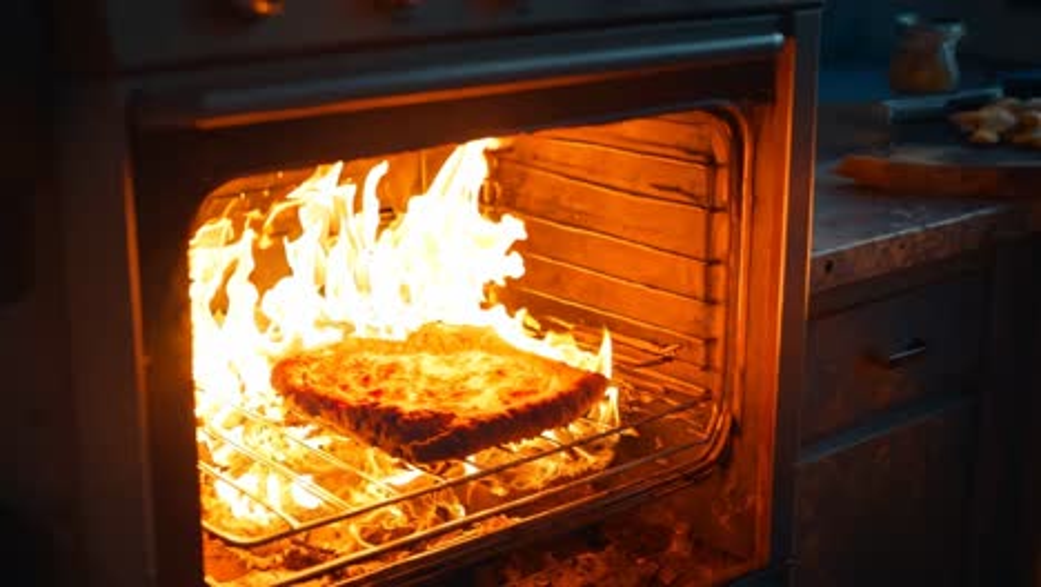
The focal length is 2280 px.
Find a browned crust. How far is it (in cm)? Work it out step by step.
Position in the image: (432, 421)
Edges: (272, 381), (592, 403)
Size in the image = sqrt((592 - 272)**2 + (403 - 381)**2) = 321 px
Actual size ~ 28.8 cm
Depth = focal length * actual size / size in the image = 2280 * 28.8 / 321 = 204.6 cm
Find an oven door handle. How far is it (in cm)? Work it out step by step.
Position in the image: (450, 81)
Edges: (139, 116), (784, 36)
Size in the image = sqrt((784 - 139)**2 + (116 - 36)**2) = 650 px
Actual size ~ 50.7 cm
Depth = focal length * actual size / size in the image = 2280 * 50.7 / 650 = 177.8 cm
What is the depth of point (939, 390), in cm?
246.3
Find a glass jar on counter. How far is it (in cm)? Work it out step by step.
Position in the image: (926, 54)
Edges: (913, 92), (937, 18)
Size in the image = sqrt((937 - 913)**2 + (92 - 18)**2) = 78 px
Actual size ~ 10.1 cm
Depth = focal length * actual size / size in the image = 2280 * 10.1 / 78 = 295.2 cm
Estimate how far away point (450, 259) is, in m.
2.242
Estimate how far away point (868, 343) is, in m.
2.341
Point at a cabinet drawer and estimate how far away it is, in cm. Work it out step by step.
Position in the image: (893, 352)
Edges: (801, 408), (984, 303)
Size in the image = sqrt((984 - 801)**2 + (408 - 303)**2) = 211 px
Actual size ~ 21.9 cm
Depth = focal length * actual size / size in the image = 2280 * 21.9 / 211 = 236.6 cm
